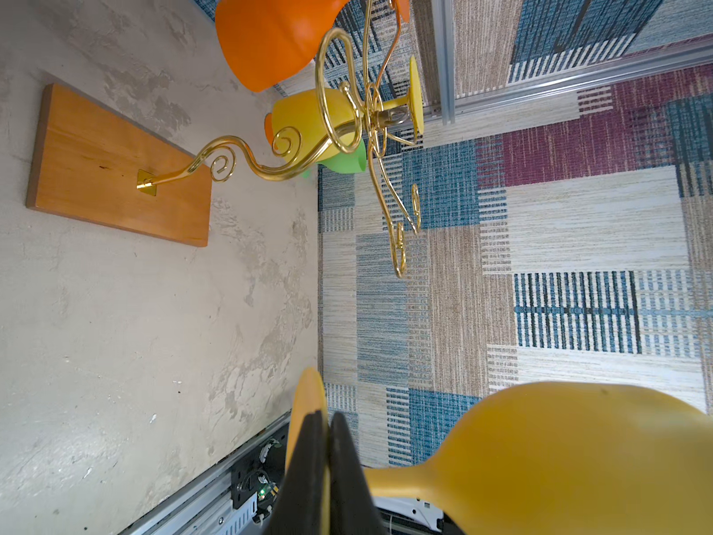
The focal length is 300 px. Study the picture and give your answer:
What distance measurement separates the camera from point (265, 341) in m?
0.622

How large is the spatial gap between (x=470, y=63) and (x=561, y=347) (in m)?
0.626

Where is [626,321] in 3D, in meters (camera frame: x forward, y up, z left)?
(0.697, -0.103, -0.557)

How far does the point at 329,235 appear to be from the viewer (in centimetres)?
94.4

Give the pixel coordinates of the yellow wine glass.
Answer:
[562,462]

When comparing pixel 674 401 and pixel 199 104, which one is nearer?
pixel 674 401

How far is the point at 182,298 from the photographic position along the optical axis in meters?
0.425

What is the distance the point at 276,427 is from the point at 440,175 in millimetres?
718

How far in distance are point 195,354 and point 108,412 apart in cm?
13.1

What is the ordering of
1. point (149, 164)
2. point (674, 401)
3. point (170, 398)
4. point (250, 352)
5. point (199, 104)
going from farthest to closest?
point (250, 352) > point (199, 104) > point (170, 398) > point (149, 164) > point (674, 401)

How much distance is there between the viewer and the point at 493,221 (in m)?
0.791

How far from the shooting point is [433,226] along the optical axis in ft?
2.752

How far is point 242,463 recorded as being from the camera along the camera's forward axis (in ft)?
1.756

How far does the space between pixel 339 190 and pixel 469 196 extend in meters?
0.375

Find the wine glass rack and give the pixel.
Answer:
[112, 157]

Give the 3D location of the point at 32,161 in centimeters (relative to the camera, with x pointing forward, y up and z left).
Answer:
(26.0, 9.8, 32.2)

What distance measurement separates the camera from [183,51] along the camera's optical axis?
435 mm

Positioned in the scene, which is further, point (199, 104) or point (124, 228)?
point (199, 104)

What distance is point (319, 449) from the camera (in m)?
0.077
